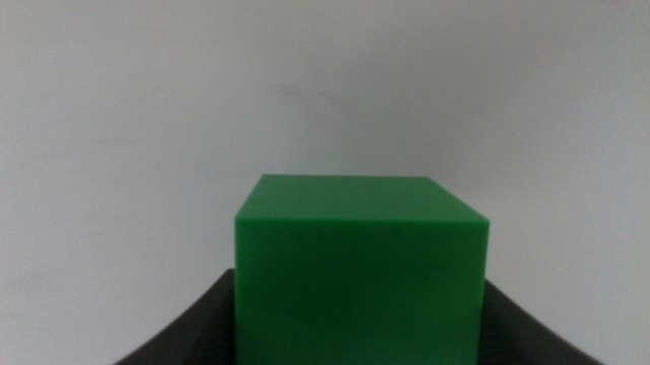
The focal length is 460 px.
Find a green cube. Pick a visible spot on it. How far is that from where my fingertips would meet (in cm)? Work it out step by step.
Where the fingertips would meet: at (346, 308), depth ≈ 11.9 cm
Green cube: at (362, 246), depth ≈ 9.5 cm
Forward = object depth − fingertip depth = 9.5 − 11.9 = -2.4 cm
Right of the fingertips ≈ 0.2 cm
Down from the fingertips ≈ -1.9 cm
Distance = √(forward² + right² + down²) = √((-2.4)² + 0.2² + (-1.9)²) = 3.1 cm
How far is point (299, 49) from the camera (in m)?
0.17
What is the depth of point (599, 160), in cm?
17.8
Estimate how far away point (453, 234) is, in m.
0.10
